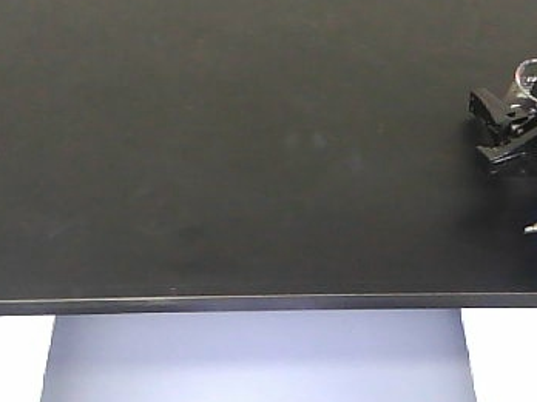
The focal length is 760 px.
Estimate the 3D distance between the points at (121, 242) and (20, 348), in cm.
57.6
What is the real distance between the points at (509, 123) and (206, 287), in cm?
26.7
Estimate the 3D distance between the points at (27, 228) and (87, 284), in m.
0.074
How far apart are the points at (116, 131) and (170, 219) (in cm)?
10.4
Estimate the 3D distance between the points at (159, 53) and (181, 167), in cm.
13.7
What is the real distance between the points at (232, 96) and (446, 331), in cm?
84.5
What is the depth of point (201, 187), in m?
0.622
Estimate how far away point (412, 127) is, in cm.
65.9
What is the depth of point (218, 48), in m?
0.728
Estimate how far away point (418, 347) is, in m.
1.334
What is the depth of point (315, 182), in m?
0.629
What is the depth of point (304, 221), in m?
0.605
